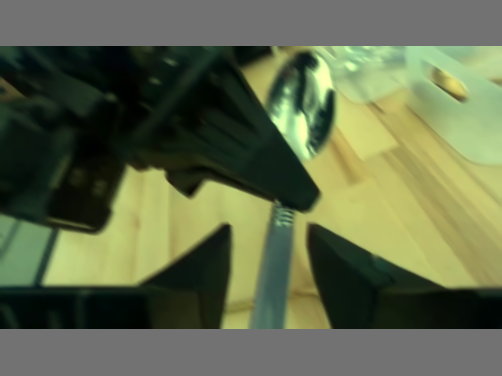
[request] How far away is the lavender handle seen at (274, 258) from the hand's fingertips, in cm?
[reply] 1.2 centimetres
